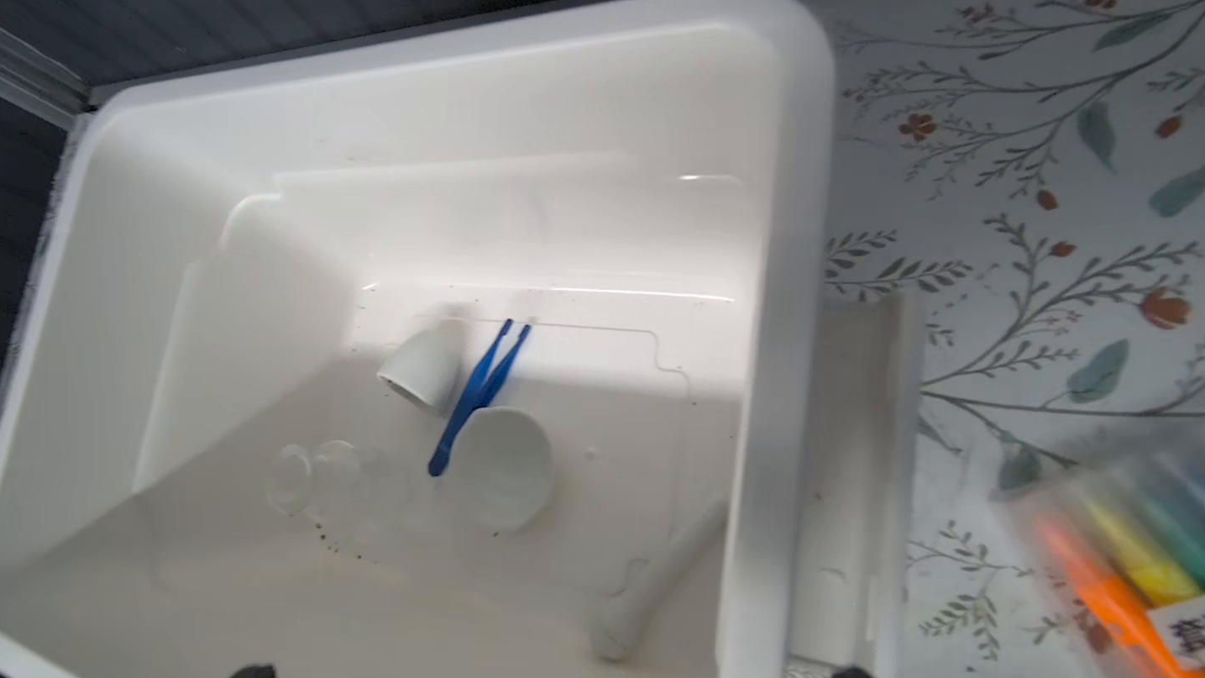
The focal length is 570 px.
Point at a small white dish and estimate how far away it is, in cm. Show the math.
Location: (500, 469)
Opposite edges: (473, 413), (533, 518)
Size in the image = √((533 − 473)² + (518 − 413)²) = 121 px
Physical size ≈ 7.1 cm
Depth = focal length × physical size / size in the image = 570 × 7.1 / 121 = 33.4 cm
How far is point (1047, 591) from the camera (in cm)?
23.5
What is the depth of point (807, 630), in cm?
14.2
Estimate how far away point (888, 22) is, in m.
0.30
